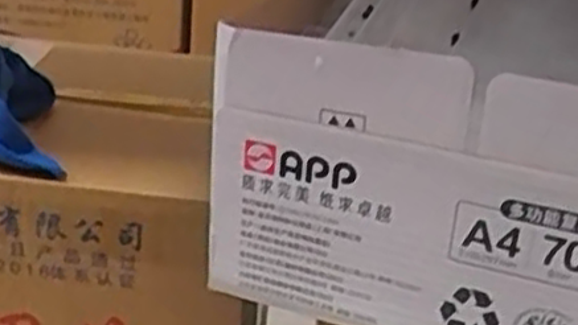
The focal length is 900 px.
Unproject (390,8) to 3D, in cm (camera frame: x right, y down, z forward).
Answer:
(7.0, -10.6, 62.5)

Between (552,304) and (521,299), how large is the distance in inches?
0.63

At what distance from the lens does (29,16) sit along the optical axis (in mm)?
2450

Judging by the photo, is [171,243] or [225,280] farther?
[171,243]

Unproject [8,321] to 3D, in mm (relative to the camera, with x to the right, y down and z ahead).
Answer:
(-245, 139, 773)

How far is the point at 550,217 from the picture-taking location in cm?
48.1

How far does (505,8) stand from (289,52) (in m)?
0.237

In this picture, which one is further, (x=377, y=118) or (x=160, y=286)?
(x=160, y=286)

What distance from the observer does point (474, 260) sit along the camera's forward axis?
0.507 metres

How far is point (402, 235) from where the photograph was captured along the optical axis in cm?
52.0

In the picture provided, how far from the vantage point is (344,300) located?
0.547 m

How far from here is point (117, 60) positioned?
1.104m

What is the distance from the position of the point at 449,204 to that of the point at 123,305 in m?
0.359

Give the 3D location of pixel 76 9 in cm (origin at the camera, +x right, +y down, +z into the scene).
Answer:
(-57.6, -41.4, 241.6)

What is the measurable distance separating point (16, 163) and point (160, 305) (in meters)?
0.168

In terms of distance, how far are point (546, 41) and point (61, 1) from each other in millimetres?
1969

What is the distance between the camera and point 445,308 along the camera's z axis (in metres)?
0.526

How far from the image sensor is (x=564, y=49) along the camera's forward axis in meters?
0.653

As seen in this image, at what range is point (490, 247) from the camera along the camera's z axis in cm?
50.1

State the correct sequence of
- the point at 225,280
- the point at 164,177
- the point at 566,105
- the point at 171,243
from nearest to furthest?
the point at 566,105 → the point at 225,280 → the point at 171,243 → the point at 164,177

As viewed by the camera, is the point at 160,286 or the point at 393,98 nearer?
the point at 393,98

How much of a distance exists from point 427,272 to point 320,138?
9.8 cm

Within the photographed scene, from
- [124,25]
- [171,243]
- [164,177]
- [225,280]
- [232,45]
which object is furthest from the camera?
[124,25]
